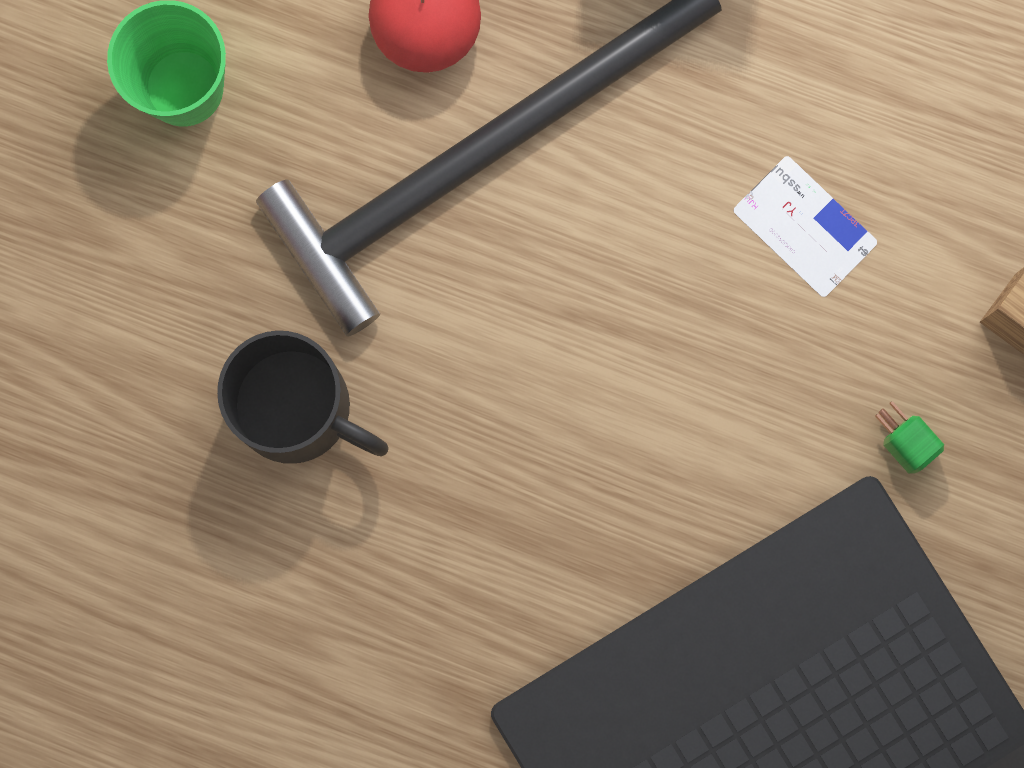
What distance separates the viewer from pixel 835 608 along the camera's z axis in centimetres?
148.8

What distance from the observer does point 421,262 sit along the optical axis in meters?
1.529

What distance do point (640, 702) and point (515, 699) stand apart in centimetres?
8.2

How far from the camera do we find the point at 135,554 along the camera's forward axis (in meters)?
1.506

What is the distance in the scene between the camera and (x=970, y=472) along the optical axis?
4.957 ft

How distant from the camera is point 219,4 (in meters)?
1.551

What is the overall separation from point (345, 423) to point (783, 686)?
1.096 feet

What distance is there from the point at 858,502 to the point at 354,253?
0.373 m

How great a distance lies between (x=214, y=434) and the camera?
1515mm

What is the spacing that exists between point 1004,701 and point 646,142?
44.1cm

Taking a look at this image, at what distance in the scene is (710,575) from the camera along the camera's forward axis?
149.1 cm

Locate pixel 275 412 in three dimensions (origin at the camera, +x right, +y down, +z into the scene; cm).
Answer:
(-15.8, 1.9, 151.3)

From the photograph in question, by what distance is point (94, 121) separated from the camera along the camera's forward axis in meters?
1.541

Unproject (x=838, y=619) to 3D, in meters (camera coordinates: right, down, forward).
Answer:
(0.214, 0.155, 1.487)
